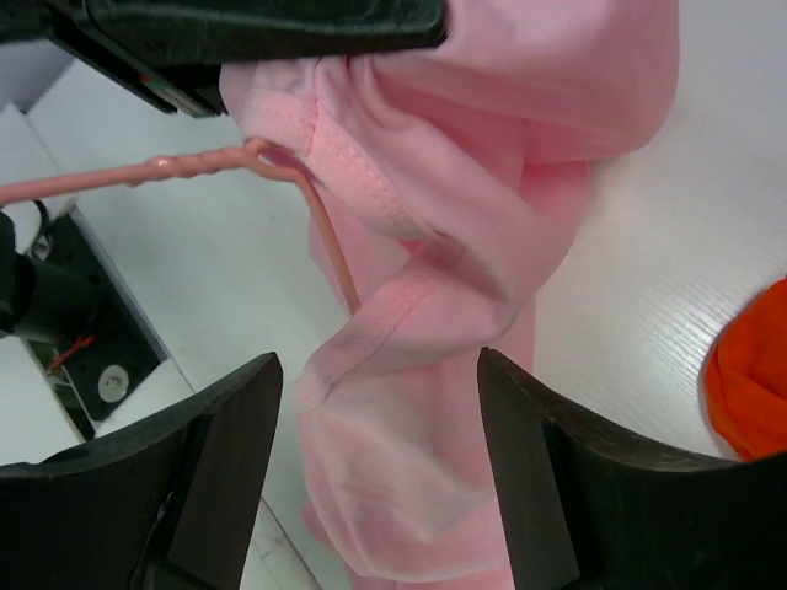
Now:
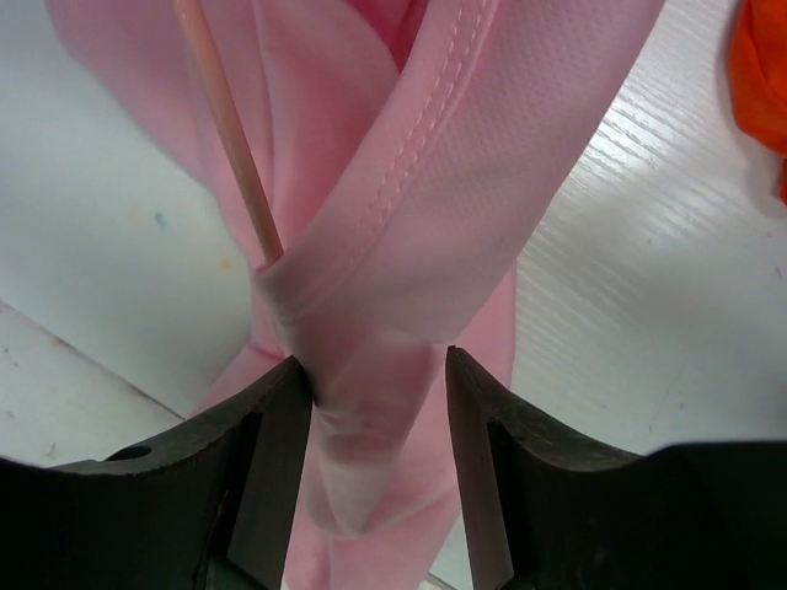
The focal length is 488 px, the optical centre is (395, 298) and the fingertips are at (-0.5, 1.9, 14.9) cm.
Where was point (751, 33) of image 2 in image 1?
[717, 369]
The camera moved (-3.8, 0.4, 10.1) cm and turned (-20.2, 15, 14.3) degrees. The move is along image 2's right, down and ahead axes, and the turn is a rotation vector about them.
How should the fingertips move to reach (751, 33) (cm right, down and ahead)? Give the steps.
In image 1: (717, 369)
Lens distortion: small
With the camera's turn undone = (717, 369) rotated by (20.2, -15, -14.3) degrees = (552, 137)
Shift in x = 552 - 751 = -199 px
Pixels from centre = 552 - 395 = 157 px
Depth = (focal length * move right - pixels from centre * move ahead) / shift = (488 * (-3.8) - 157 * 10.1) / (-199) = (-1854.4 - 1585.7) / (-199) = -3440.1 / (-199) = 17.3 cm
Right of the camera ≈ 12.8 cm
Down from the camera ≈ -9.5 cm
Offset = (right, down, depth) - fingertips = (12.8, -9.5, 17.3) - (-0.5, 1.9, 14.9) = (13.3, -11.4, 2.4) cm
Between the fingers? no
